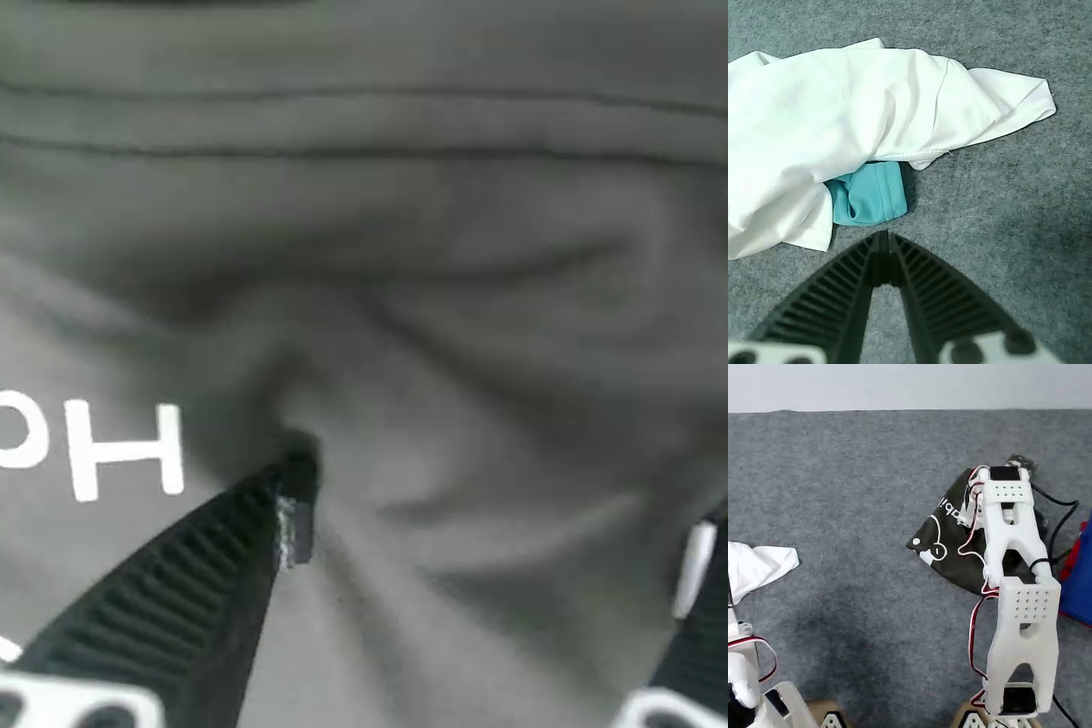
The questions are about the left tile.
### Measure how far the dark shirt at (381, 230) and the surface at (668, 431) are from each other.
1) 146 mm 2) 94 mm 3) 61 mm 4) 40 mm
3) 61 mm

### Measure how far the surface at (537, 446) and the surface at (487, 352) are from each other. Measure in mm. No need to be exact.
19 mm

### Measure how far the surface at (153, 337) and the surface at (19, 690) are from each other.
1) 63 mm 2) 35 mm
1) 63 mm

